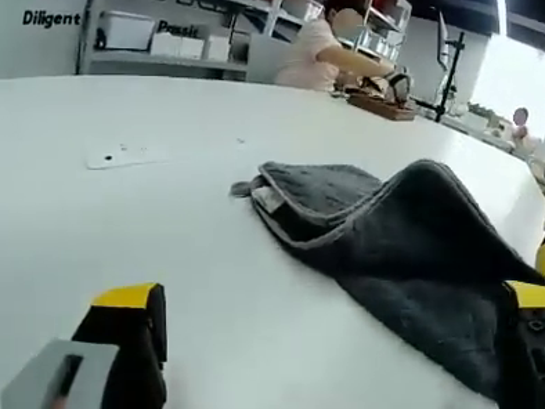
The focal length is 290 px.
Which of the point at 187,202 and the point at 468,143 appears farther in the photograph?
the point at 468,143

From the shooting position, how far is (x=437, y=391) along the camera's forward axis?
0.458 ft

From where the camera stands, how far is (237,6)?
7.995 ft

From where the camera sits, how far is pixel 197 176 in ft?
1.12

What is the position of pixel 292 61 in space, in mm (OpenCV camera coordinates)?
(84, -723, 1356)

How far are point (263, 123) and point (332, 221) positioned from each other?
421mm

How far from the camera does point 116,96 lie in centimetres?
56.7

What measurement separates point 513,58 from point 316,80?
5092 millimetres

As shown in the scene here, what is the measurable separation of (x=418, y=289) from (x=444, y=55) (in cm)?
207.4

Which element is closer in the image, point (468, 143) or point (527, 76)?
point (468, 143)

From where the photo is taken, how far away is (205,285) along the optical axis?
0.20 metres

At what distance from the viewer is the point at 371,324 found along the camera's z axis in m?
0.19

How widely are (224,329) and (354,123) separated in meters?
0.81

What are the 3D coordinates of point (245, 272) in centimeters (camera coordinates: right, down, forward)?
(-2.2, 5.3, 22.4)

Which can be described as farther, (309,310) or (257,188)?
(257,188)

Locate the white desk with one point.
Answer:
(6, 201)

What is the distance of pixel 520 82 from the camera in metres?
3.54

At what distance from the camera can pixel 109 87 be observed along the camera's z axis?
61.7 cm
